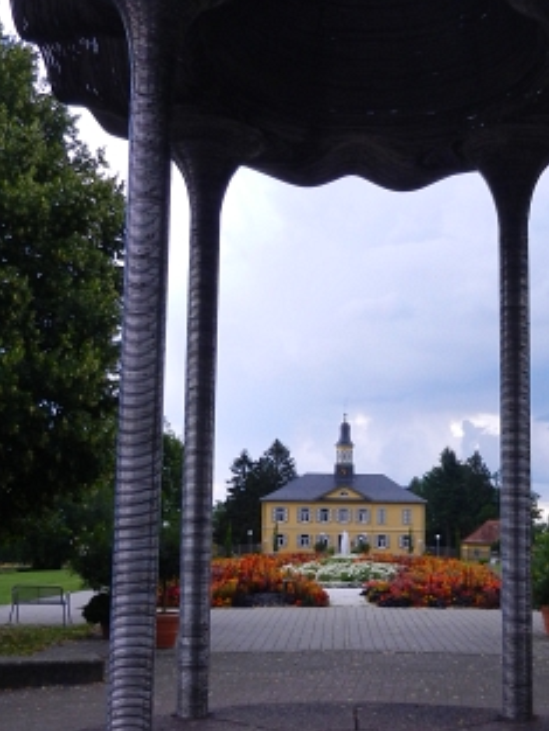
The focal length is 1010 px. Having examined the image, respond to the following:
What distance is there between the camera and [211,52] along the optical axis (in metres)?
7.59

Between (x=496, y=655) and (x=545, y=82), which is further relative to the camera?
(x=496, y=655)

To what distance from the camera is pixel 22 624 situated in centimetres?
2285

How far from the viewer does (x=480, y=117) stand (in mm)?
7954

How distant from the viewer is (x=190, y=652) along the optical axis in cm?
706

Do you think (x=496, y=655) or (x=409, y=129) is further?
(x=496, y=655)

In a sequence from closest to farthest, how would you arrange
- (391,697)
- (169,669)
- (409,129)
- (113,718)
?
(113,718) < (409,129) < (391,697) < (169,669)

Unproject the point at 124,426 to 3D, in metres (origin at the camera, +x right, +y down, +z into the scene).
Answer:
(-0.73, 0.30, 5.08)

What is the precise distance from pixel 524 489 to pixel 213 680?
307 inches

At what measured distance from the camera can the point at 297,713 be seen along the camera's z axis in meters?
6.93

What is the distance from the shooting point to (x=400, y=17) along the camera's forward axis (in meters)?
7.58

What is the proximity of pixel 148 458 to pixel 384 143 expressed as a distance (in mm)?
4209

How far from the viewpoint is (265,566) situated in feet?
103

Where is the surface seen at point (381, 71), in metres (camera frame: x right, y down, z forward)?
(0.83, -2.24, 7.89)

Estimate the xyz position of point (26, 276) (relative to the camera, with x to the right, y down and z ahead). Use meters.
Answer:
(-4.02, -1.42, 17.22)

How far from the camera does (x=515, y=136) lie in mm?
7597

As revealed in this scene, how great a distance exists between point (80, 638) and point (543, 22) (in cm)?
1599

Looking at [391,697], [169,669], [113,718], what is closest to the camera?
[113,718]

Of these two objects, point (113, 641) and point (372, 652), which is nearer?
point (113, 641)

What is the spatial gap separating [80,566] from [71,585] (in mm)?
28352

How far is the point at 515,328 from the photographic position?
24.6 ft

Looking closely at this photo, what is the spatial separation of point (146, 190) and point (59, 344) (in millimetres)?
12277

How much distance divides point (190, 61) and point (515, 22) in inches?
92.0
